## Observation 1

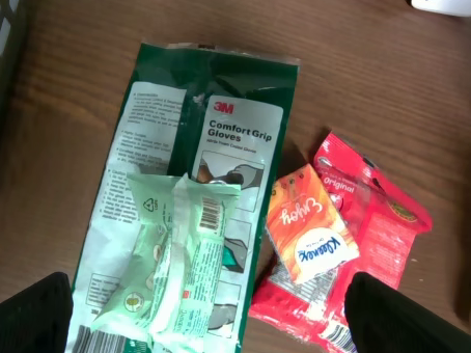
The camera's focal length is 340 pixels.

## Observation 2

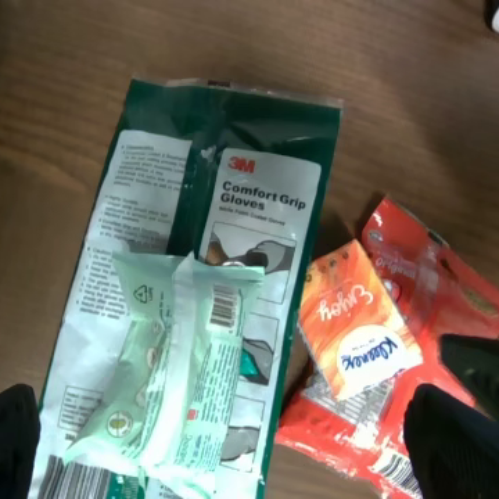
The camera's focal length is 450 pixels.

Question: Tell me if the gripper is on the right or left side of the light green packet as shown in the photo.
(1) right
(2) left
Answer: 1

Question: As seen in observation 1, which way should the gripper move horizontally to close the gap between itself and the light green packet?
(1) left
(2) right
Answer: 1

